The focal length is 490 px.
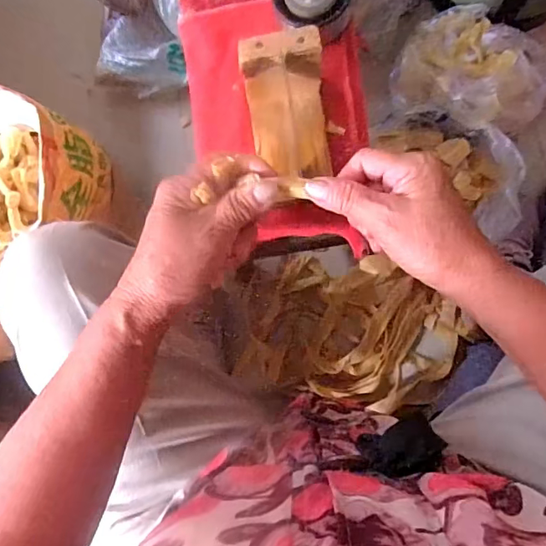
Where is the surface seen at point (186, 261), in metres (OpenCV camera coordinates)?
(-0.054, -0.007, 0.303)

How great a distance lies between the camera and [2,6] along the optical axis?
114.1cm

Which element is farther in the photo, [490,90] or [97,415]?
[490,90]

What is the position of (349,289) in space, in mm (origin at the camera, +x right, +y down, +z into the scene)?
(125, 28, 801)

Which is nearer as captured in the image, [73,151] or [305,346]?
[73,151]

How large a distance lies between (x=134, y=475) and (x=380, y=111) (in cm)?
64.8

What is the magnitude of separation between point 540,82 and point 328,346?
511 mm

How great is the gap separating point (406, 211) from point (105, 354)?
0.203 m

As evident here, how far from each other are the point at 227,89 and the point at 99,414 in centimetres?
28.4

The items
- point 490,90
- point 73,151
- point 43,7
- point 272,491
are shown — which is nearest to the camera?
point 272,491

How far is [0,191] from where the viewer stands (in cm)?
54.2

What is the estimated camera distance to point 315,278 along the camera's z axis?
2.654 feet

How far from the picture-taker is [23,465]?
0.285 meters

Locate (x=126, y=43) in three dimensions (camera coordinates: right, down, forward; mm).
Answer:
(-245, -386, 818)

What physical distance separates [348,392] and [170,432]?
41.6 centimetres

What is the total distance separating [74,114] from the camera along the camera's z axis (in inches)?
50.94

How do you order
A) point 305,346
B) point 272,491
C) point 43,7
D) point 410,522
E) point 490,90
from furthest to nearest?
point 43,7 → point 305,346 → point 490,90 → point 272,491 → point 410,522

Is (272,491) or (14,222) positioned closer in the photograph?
(272,491)

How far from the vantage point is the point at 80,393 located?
299 millimetres

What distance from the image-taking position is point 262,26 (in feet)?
1.371

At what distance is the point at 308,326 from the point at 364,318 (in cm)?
9.1

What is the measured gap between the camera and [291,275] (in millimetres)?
814

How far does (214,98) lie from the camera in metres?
0.425
